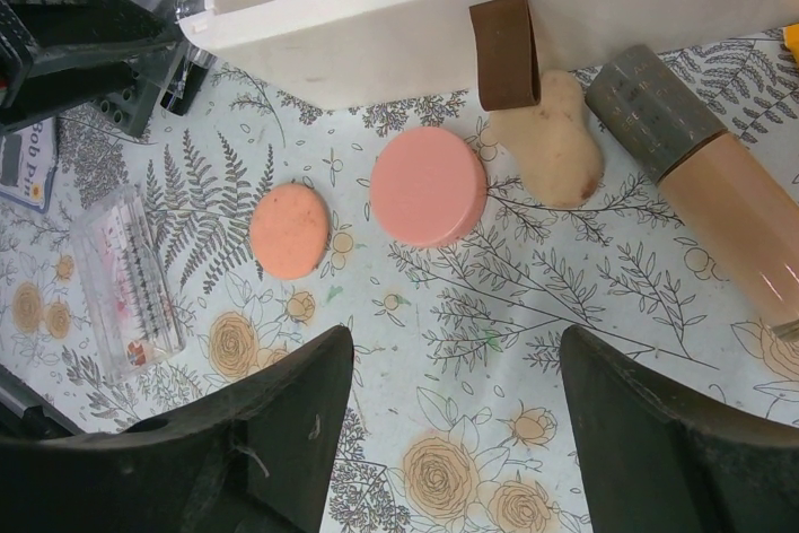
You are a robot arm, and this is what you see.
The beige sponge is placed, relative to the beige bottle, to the left in this shot.
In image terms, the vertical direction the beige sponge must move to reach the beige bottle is down.
